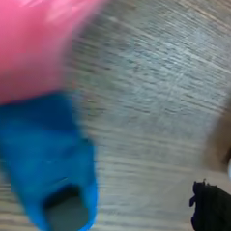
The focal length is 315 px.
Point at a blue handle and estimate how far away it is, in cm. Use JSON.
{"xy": [44, 169], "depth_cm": 9.5}
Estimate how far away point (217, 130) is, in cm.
13.8
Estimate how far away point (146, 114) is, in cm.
11.7
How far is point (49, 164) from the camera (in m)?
0.095
